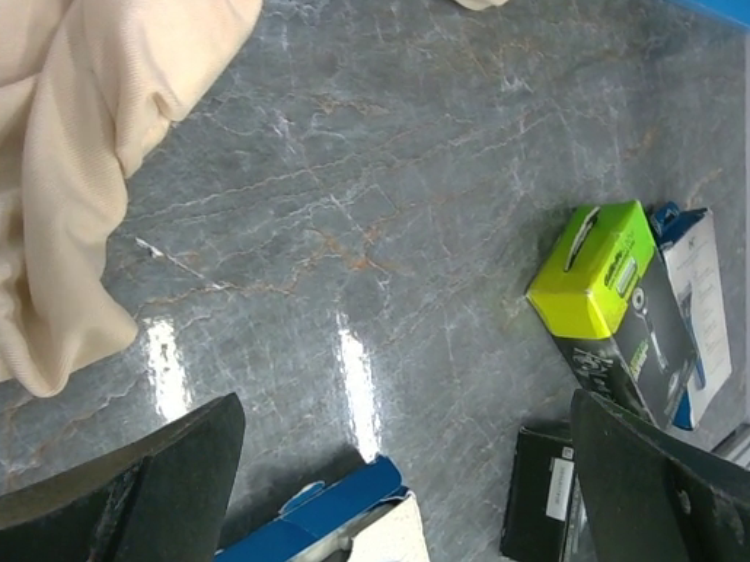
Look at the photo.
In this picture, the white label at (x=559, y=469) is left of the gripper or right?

right

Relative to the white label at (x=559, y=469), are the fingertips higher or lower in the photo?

higher

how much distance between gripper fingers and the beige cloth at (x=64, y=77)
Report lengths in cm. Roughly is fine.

approx. 17 cm

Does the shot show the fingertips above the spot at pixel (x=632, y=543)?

yes

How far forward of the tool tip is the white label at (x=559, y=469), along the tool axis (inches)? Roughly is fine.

approx. 4 in

